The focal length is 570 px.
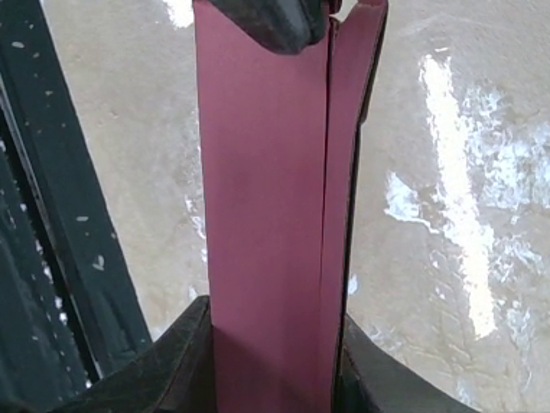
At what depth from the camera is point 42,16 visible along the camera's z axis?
0.276 metres

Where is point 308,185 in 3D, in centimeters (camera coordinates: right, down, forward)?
(0.6, -0.4, 10.8)

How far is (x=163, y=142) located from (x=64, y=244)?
8.0 centimetres

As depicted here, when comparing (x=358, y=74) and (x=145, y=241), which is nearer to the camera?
(x=358, y=74)

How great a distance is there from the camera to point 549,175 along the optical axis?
0.256m

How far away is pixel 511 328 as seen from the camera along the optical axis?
27.2cm

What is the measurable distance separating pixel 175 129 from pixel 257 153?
17.4cm

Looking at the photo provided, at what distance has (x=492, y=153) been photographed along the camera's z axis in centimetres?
25.7

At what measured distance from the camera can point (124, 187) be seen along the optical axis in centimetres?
28.0

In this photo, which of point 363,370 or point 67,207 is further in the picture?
point 67,207

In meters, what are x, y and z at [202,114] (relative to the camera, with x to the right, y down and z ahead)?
(-0.013, -0.017, 0.105)

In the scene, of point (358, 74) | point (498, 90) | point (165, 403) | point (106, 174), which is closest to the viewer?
point (165, 403)

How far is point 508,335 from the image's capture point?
273 mm

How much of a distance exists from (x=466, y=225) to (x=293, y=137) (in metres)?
0.183

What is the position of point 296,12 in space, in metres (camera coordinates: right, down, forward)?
(0.002, -0.022, 0.065)

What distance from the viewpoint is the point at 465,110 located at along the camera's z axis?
25.5 centimetres

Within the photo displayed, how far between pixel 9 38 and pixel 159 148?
9.1cm

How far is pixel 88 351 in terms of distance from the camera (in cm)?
30.4

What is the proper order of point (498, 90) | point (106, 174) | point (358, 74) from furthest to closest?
1. point (106, 174)
2. point (498, 90)
3. point (358, 74)

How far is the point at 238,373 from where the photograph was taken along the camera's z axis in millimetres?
120

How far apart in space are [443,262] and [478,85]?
0.082 metres

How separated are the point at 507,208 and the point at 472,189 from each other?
18mm

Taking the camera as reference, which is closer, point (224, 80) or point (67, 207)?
point (224, 80)
